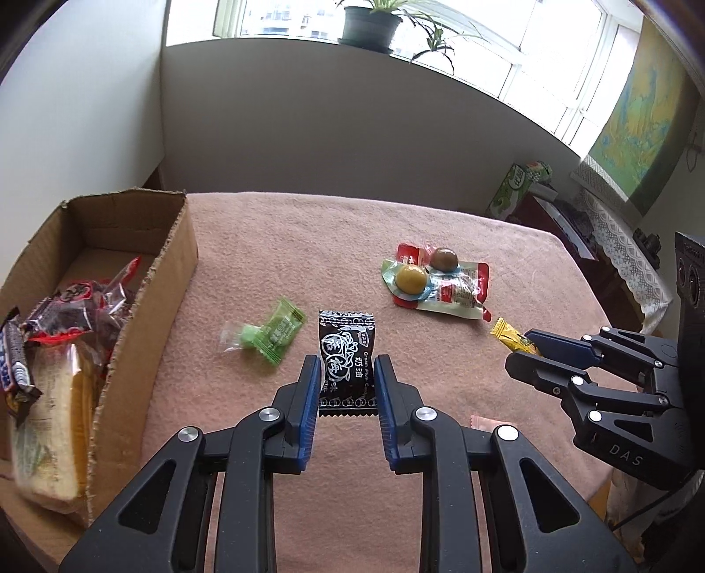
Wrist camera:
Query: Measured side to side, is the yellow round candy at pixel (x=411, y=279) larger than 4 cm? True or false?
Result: false
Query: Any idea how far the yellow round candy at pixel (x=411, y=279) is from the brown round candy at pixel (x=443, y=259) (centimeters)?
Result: 4.8 cm
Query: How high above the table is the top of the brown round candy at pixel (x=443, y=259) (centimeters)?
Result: 2.4 cm
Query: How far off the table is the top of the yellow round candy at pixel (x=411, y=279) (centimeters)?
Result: 1.8 cm
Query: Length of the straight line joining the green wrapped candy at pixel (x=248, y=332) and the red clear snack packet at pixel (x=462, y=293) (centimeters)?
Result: 18.7 cm
